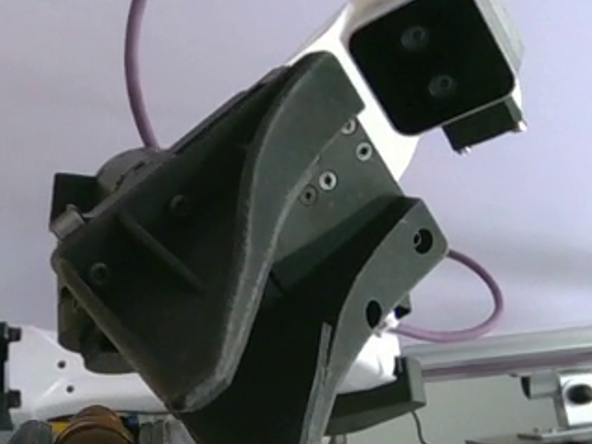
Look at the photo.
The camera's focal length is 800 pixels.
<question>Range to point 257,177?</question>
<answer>21.0 cm</answer>
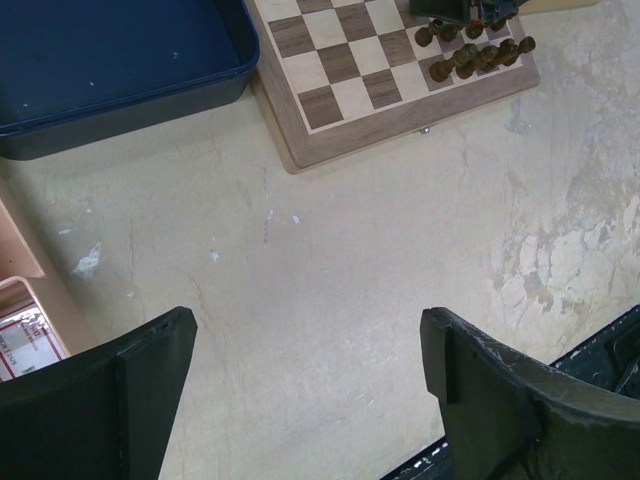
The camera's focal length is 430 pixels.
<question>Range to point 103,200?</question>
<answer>30.6 cm</answer>
